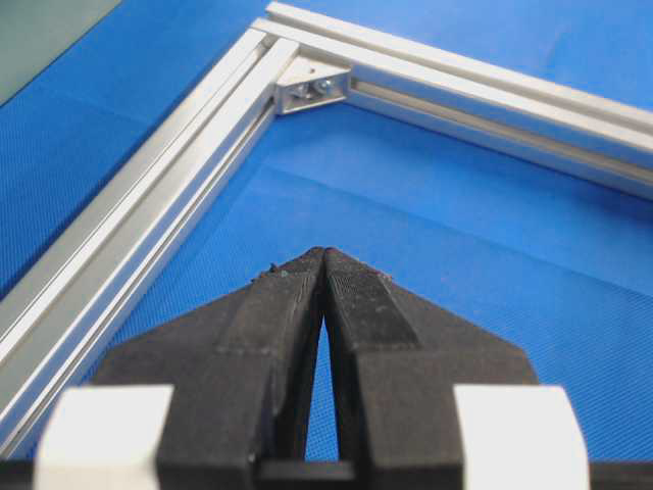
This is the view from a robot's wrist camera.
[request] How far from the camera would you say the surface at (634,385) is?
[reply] The distance from the camera to the surface at (634,385) is 236 mm.
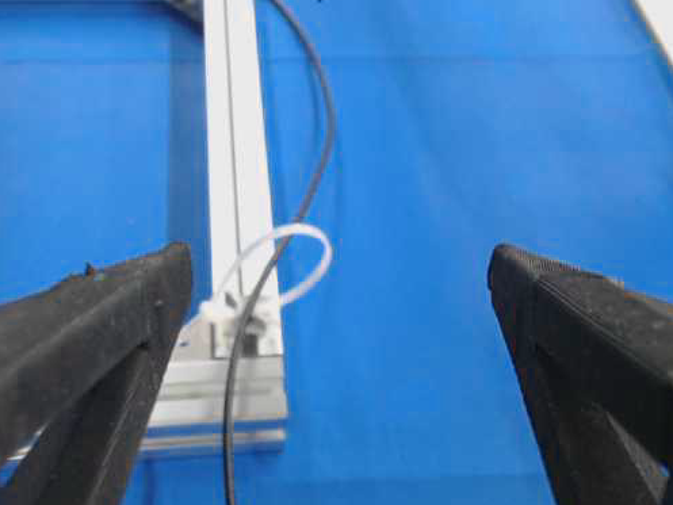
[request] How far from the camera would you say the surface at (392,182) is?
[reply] The distance from the camera to the surface at (392,182) is 479 mm.
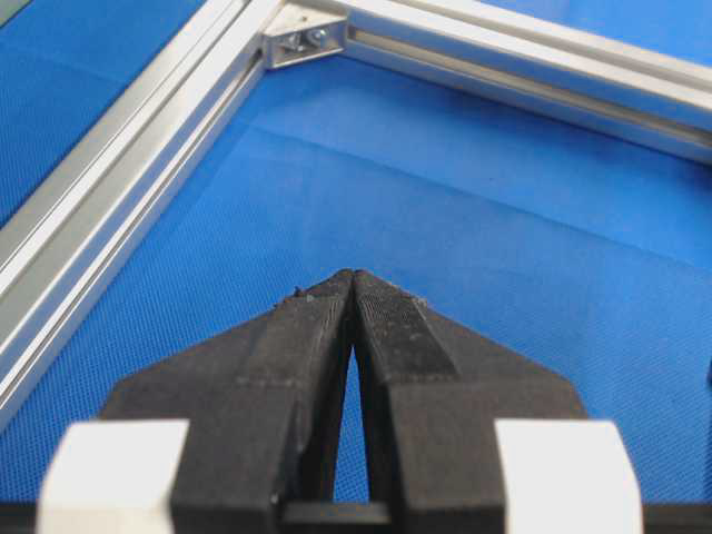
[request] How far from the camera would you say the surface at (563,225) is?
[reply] The distance from the camera to the surface at (563,225) is 272 mm.
